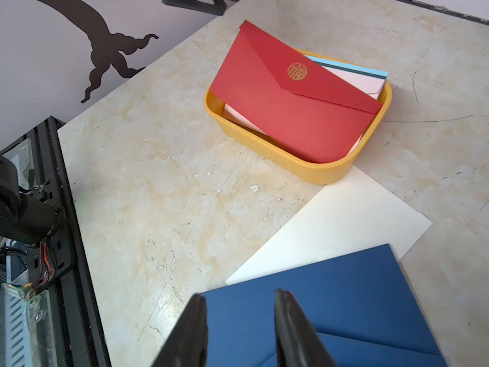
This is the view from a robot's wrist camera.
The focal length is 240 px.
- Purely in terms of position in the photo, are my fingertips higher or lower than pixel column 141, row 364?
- higher
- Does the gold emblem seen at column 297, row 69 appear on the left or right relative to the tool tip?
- right
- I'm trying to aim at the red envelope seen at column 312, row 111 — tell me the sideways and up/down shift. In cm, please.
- right 9.3 centimeters; up 0.5 centimeters
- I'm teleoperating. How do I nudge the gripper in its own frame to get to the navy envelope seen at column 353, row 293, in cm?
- right 11.8 centimeters; down 13.8 centimeters; forward 11.2 centimeters
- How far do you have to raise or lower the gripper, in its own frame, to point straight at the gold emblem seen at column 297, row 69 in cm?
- up 5.1 centimeters
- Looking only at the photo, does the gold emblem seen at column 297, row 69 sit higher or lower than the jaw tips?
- higher
